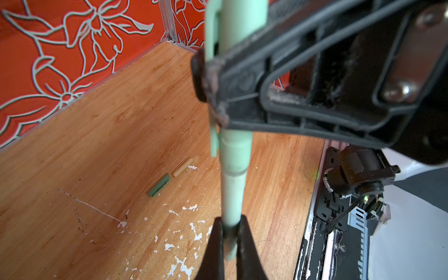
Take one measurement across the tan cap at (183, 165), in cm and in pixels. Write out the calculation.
True size ≈ 6.0 cm
Edges: (173, 175), (192, 158)
Size in the image = √((192 - 173)² + (175 - 158)²) = 25 px
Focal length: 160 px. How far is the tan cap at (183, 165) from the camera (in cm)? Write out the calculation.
Depth = focal length × true size / size in the image = 160 × 6.0 / 25 = 38.4 cm
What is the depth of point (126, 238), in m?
0.31
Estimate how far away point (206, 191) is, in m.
0.37
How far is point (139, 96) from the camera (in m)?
0.51
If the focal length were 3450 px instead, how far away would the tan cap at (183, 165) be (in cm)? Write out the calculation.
Depth = focal length × true size / size in the image = 3450 × 6.0 / 25 = 828.0 cm
